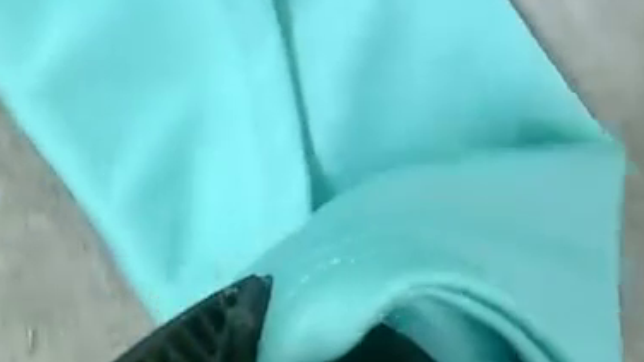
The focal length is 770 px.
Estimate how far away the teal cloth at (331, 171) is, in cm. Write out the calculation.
Real span ≈ 13.8 cm
Opposite edges: (128, 277), (546, 61)
Span in pixels = √((546 − 128)² + (277 − 61)²) = 471 px
Depth = focal length × real span ÷ span in pixels = 770 × 13.8 ÷ 471 = 22.6 cm
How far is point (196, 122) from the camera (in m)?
0.212
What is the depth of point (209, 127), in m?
0.212
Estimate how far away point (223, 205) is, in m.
0.215
